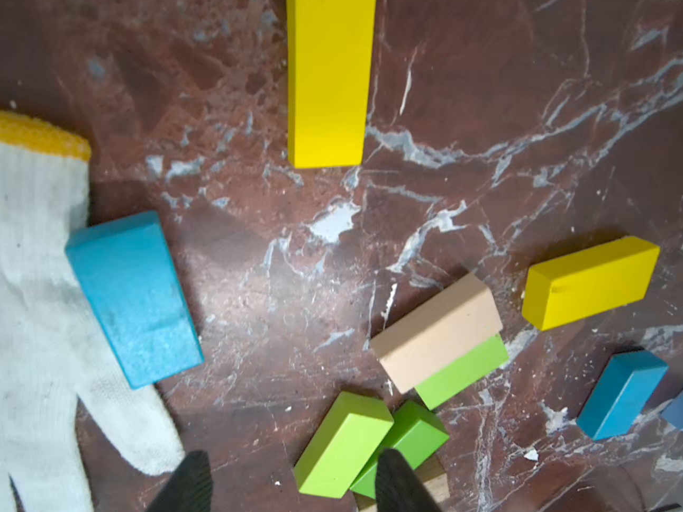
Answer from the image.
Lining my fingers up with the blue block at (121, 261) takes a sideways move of 5.8 centimeters left.
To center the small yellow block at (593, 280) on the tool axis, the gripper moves 14.7 centimeters right and 0.4 centimeters up.
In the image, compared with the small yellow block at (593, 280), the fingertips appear lower.
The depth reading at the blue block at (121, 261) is 11.9 centimeters.
